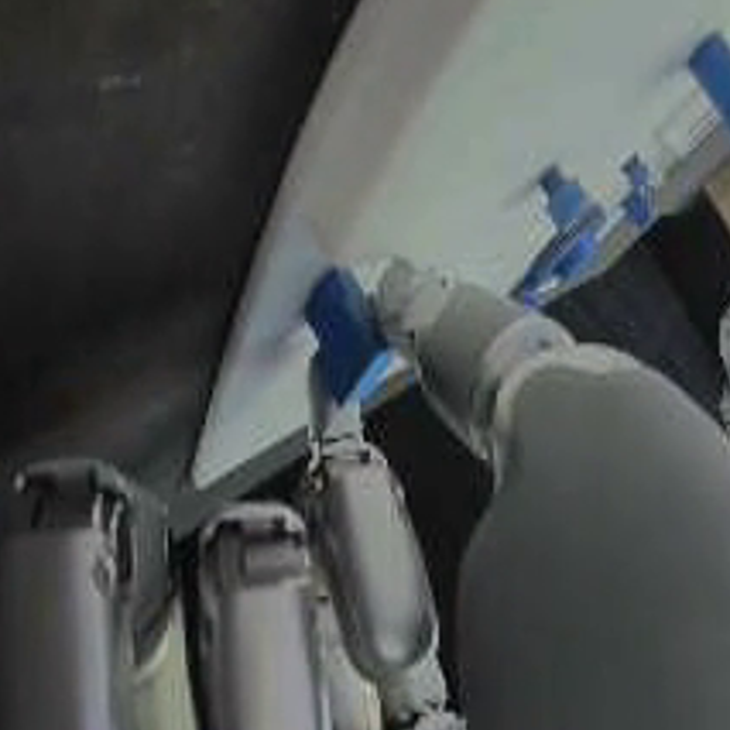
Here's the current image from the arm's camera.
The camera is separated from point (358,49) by 73 millimetres.
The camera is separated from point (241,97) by 72 millimetres.
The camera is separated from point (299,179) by 89 millimetres.
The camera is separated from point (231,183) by 85 millimetres.
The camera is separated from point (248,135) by 80 millimetres.
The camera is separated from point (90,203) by 66 millimetres.
